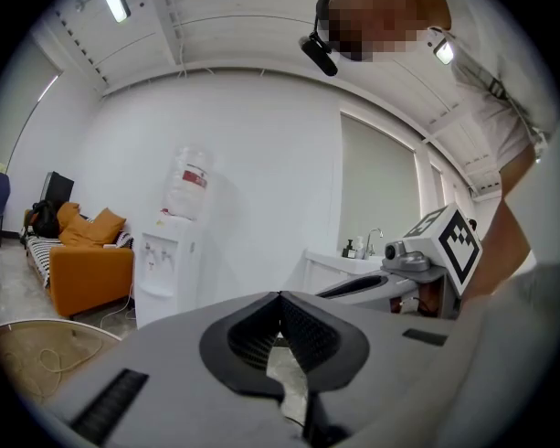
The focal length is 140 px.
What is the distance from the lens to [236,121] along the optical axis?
105.6 centimetres

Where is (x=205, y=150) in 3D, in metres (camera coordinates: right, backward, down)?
(-0.485, -0.761, -0.477)

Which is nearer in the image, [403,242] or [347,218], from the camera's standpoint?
[403,242]

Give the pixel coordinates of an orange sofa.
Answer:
(85, 261)

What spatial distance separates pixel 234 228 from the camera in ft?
3.125

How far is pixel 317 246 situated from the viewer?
1021 mm

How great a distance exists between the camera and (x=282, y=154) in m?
1.073

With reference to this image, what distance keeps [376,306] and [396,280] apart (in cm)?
4.2

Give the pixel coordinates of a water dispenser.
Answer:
(173, 261)

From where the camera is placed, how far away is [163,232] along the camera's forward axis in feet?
1.933

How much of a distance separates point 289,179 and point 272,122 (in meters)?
0.605

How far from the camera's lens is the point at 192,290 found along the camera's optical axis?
75.6 centimetres

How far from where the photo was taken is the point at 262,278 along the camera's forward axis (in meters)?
0.940

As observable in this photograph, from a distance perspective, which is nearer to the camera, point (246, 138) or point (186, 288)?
point (186, 288)

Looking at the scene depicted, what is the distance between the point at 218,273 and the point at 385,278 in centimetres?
99.4

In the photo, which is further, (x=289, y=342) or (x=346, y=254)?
(x=346, y=254)

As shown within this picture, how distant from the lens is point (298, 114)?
1158mm

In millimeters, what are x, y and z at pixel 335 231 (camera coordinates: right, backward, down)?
(446, -1059, 63)
